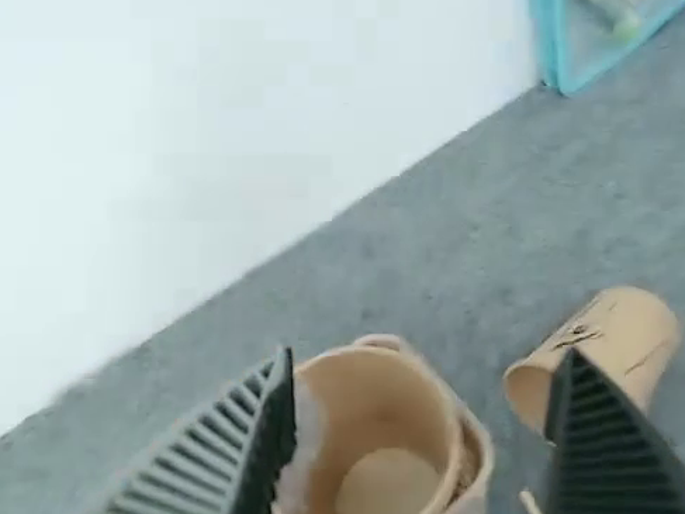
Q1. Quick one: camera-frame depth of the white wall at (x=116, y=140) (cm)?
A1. Depth: 41.3 centimeters.

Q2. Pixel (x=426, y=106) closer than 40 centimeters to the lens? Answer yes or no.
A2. no

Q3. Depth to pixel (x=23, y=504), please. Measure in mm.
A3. The camera is 429 millimeters from pixel (x=23, y=504).

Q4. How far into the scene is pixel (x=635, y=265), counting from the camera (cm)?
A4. The depth is 42.6 centimeters.

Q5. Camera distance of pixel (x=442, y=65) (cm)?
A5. Depth: 53.3 centimeters.

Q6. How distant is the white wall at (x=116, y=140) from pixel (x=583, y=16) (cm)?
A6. Somewhere around 40.2 centimeters.

